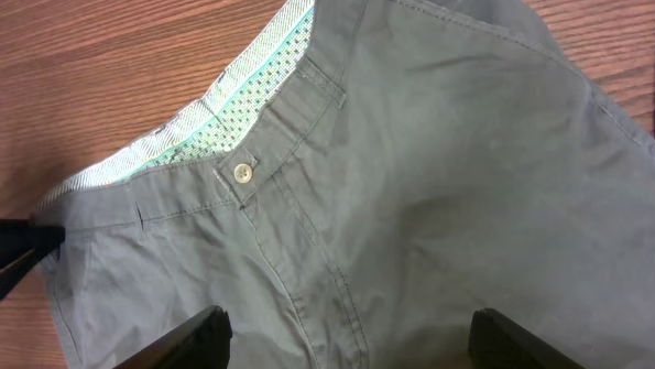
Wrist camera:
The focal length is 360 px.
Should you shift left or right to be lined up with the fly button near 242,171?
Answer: left
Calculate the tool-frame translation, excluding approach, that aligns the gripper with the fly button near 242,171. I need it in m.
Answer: left 0.083 m, then down 0.026 m
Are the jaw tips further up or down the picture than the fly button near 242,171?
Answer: down
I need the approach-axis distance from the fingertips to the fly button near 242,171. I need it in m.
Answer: 0.185 m
